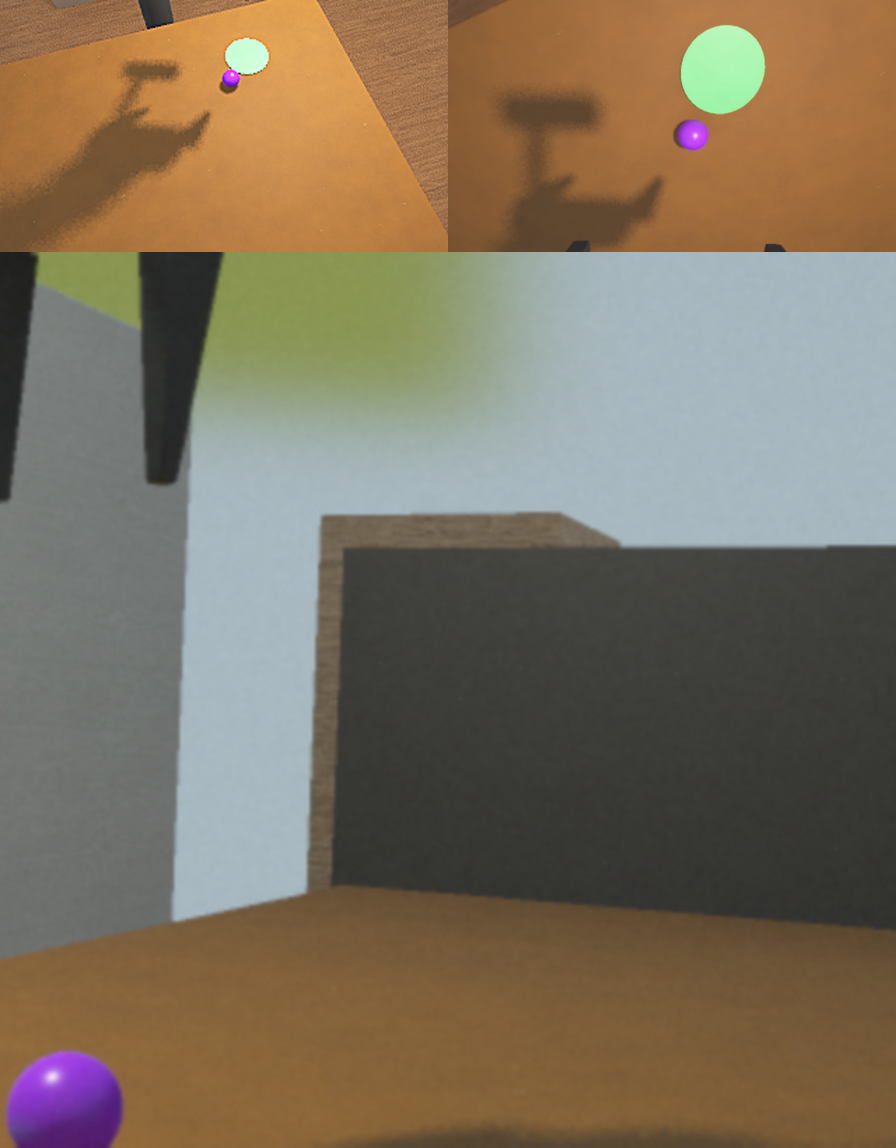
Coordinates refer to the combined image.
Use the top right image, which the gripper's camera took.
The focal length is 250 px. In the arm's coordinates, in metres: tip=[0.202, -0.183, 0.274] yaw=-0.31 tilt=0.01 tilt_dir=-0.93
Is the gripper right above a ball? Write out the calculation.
Ball: pixel (693, 135)
Spot straight below the gripper: (676, 114)
Gap right in the image ≈ 0.021 m
Gap up in the image ≈ -0.015 m
Image right, in the arm's axes = (cos(yaw), sin(yaw)) = (cos(-0.31), sin(-0.31)) = (0.952, -0.305)
Image up, in the arm's axes = (-sin(yaw), cos(yaw)) = (0.305, 0.952)
Move = gap right × image right + gap up × image up = 0.021 × (0.952, -0.305) + (-0.015) × (0.305, 0.952) = (0.015, -0.021) m
Target = tip + move = (0.202, -0.183) + (0.015, -0.021) = (0.217, -0.204) m
Length of the move = √(0.015² + (-0.021)²) = 0.026 m
Lined up (within 0.02 m)? 0.026 ≥ 0.02, so no
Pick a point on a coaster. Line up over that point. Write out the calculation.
Coaster: pixel (723, 69)
Spot straight below the gripper: (676, 114)
Gap right in the image ≈ 0.056 m
Gap up in the image ≈ 0.058 m
Image right, in the arm's axes = (cos(yaw), sin(yaw)) = (cos(-0.31), sin(-0.31)) = (0.952, -0.305)
Image up, in the arm's axes = (-sin(yaw), cos(yaw)) = (0.305, 0.952)
Move = gap right × image right + gap up × image up = 0.056 × (0.952, -0.305) + 0.058 × (0.305, 0.952) = (0.071, 0.038) m
Target = tip + move = (0.202, -0.183) + (0.071, 0.038) = (0.273, -0.145) m
Length of the move = √(0.071² + 0.038²) = 0.081 m
Lined up to begin with (within 0.02 m)? 0.081 ≥ 0.02, so no
